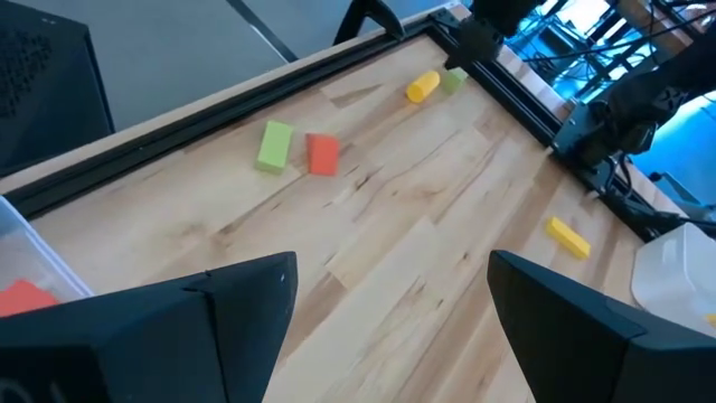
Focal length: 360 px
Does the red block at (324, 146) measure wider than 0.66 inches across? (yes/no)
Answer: Yes
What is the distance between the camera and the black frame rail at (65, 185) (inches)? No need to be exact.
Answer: 12 inches
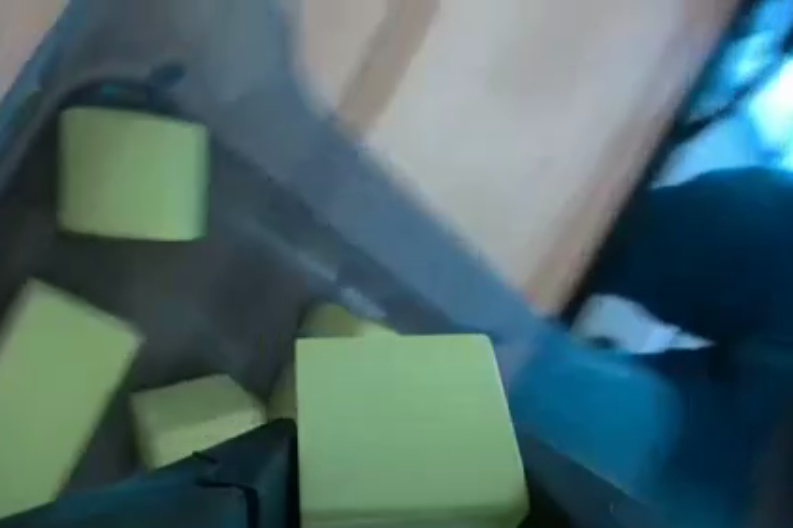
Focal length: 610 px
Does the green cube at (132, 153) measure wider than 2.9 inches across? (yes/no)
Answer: No
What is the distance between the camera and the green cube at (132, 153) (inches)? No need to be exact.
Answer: 6 inches
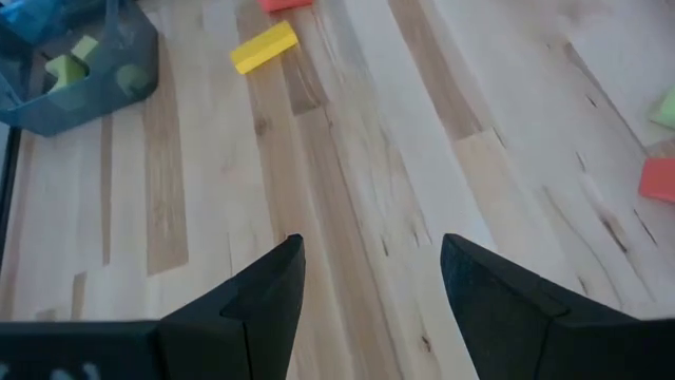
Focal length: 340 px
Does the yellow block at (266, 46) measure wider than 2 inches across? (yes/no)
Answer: No
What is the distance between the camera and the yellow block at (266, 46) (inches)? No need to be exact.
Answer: 15 inches
